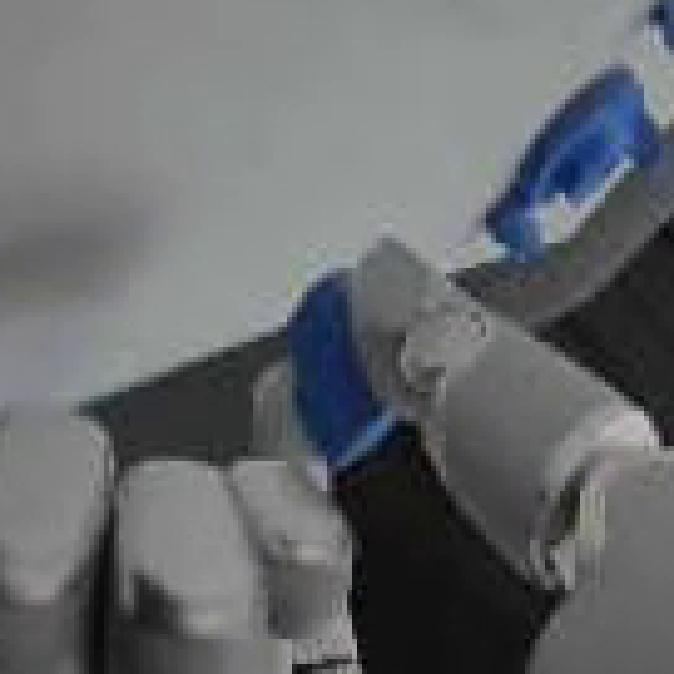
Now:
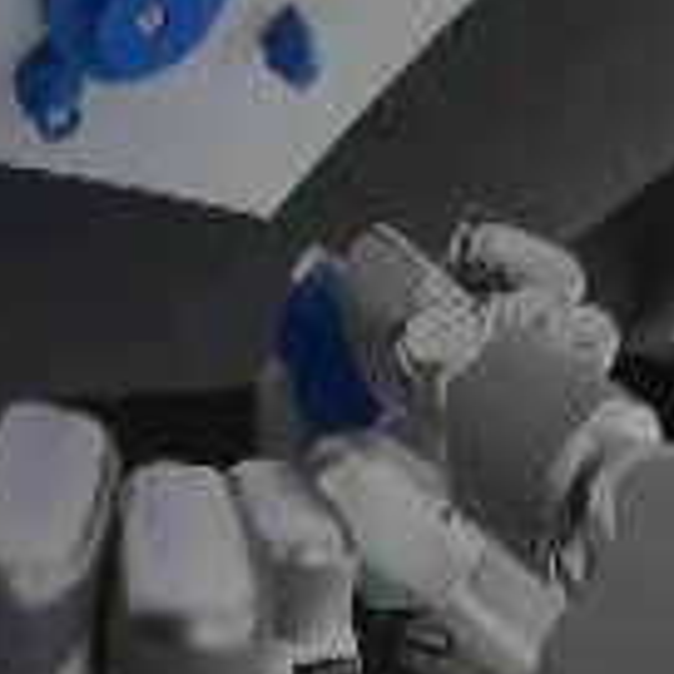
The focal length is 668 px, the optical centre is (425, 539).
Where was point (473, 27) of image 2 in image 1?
out of view
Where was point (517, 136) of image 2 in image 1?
out of view
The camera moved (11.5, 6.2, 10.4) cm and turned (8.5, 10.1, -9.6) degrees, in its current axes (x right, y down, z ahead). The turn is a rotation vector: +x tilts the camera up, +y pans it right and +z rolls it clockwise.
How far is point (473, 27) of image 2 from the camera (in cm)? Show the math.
In image 1: out of view, so can't triangulate
Depth by eye: about 29.3 cm
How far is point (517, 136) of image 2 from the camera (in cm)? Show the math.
In image 1: out of view, so can't triangulate
Depth by eye: about 42.3 cm
